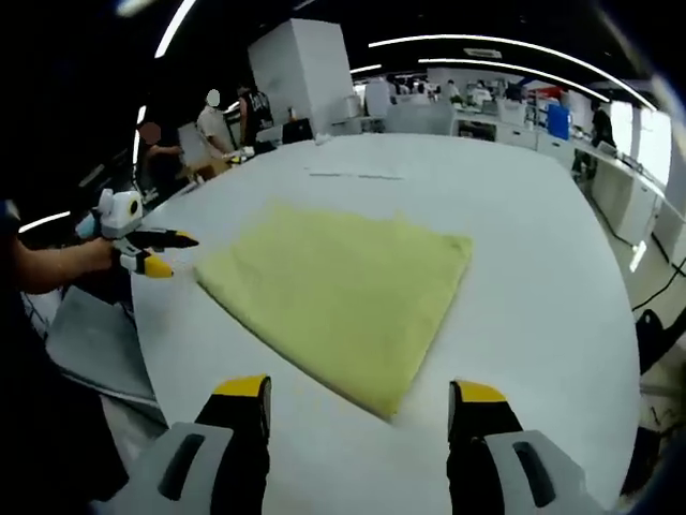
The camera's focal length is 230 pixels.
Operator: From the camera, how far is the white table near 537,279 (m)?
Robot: Looks like 0.205 meters.
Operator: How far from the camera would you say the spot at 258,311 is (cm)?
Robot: The depth is 24.5 centimeters.
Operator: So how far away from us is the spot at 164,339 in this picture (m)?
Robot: Maybe 0.236 meters.
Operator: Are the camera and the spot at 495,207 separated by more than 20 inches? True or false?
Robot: False
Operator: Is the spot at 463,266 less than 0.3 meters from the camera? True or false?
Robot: True
